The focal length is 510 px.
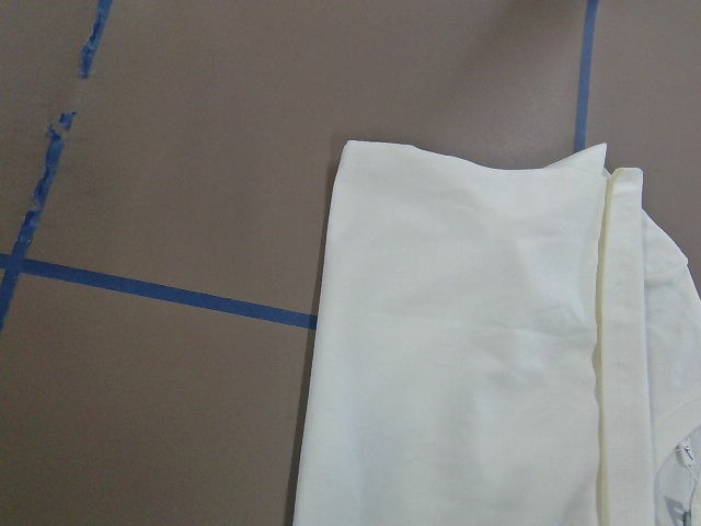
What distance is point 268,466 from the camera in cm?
34.0

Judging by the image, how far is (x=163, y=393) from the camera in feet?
1.111

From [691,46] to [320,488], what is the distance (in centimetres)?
50.9

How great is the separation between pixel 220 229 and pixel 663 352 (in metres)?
0.354

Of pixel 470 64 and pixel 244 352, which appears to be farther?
pixel 470 64

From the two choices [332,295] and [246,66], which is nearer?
[332,295]

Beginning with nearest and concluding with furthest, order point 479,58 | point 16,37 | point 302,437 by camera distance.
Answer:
point 302,437, point 16,37, point 479,58

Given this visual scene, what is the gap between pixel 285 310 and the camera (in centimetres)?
36.3

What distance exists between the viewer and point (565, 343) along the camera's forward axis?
0.389 meters

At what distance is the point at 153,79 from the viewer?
15.02 inches

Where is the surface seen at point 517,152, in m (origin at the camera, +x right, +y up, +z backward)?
(0.137, 0.093, -0.421)

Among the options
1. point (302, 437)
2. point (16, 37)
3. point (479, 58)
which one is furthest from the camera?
point (479, 58)

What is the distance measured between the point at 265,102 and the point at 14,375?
0.256 metres

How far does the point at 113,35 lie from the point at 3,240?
171mm

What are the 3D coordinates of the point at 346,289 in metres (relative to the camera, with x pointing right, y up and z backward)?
(-0.003, -0.017, -0.370)

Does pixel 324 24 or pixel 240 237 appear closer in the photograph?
pixel 240 237

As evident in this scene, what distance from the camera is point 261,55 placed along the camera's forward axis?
400 mm

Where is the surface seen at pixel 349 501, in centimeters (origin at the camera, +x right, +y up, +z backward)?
(-0.1, -15.7, -34.0)

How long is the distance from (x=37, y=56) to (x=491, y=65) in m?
0.354

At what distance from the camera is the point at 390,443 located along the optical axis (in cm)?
35.3

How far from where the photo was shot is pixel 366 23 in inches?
16.59

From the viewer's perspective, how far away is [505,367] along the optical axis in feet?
1.237

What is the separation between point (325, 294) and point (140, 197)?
5.84 inches
